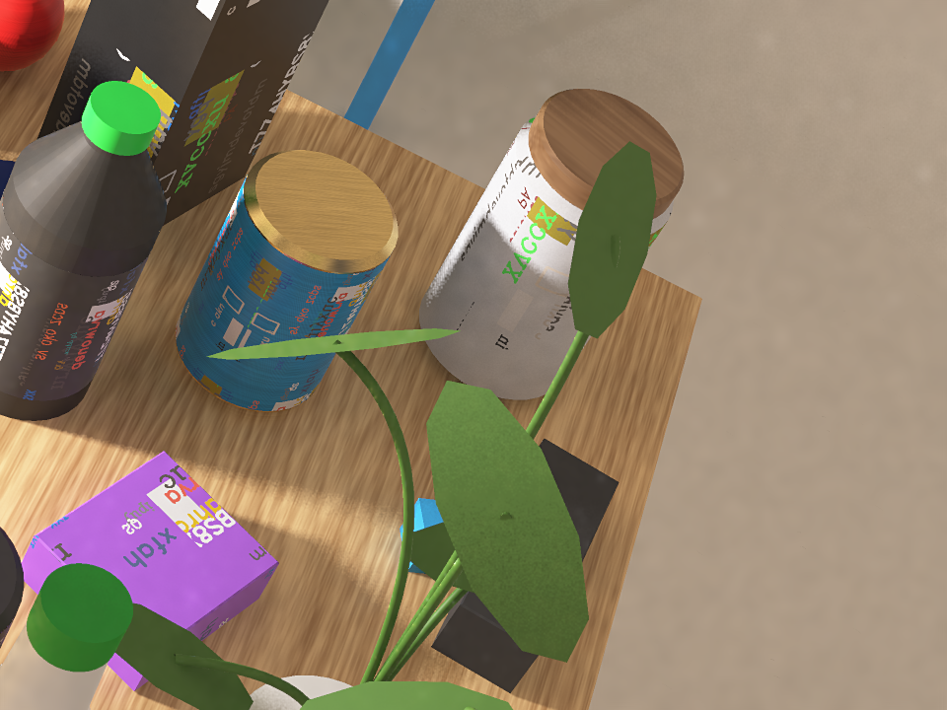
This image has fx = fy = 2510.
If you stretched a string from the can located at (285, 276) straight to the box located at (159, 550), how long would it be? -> Looks like 13.6 centimetres.
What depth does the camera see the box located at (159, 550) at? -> Roughly 107.2 centimetres.
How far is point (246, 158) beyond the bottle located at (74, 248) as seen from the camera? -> Looks like 21.9 centimetres.
